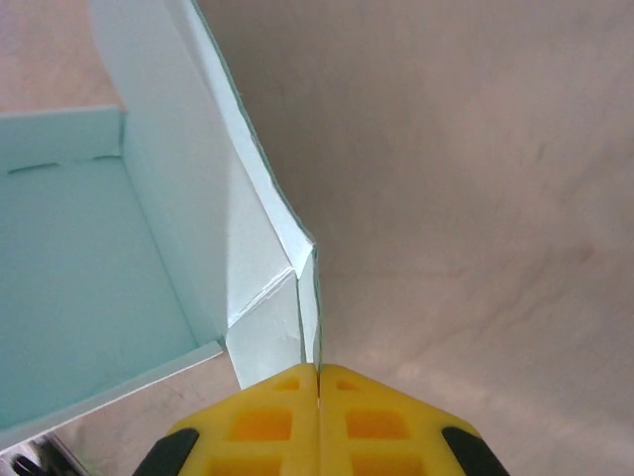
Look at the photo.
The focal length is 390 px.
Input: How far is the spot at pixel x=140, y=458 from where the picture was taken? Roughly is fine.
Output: 30cm
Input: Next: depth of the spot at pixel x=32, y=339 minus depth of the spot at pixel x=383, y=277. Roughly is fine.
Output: 3cm
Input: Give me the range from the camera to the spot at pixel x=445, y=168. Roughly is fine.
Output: 13cm
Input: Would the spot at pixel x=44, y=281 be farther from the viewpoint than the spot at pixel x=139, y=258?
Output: no
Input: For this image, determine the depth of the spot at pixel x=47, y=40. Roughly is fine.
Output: 31cm
